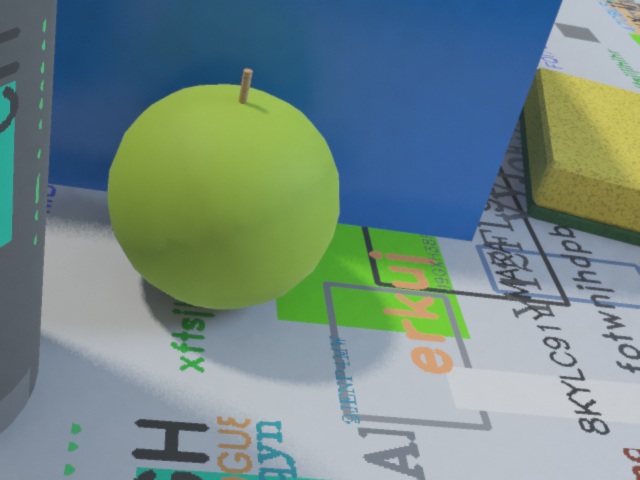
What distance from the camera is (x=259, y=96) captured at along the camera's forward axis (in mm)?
271

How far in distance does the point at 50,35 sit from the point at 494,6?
0.167m

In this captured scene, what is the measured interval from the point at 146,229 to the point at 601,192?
20.1 centimetres

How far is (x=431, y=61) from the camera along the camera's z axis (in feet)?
1.015

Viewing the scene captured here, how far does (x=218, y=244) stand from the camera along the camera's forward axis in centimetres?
25.0

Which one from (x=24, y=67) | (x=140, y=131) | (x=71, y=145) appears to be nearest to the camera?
(x=24, y=67)

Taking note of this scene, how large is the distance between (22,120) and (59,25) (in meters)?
0.125

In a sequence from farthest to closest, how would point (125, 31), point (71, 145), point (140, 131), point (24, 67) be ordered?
point (71, 145), point (125, 31), point (140, 131), point (24, 67)

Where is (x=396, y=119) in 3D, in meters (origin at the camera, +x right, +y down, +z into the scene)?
(0.027, -0.043, 0.322)

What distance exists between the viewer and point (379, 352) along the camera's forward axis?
28.8 cm

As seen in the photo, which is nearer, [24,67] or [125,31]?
[24,67]

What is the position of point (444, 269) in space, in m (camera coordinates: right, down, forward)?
(0.046, 0.011, 0.335)

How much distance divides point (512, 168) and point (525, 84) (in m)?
0.102

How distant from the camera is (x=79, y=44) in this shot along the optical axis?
0.297m

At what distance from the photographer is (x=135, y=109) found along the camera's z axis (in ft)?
1.023

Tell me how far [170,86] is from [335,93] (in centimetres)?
5.7

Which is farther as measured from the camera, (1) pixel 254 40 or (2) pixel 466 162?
(2) pixel 466 162

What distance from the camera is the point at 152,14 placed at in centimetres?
29.3

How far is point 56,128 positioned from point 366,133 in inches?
4.30

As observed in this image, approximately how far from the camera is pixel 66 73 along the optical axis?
0.302m

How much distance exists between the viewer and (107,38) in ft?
0.971

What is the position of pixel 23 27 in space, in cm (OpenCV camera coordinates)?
(-5.5, -4.0, 16.8)

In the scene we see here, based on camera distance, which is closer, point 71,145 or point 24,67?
point 24,67
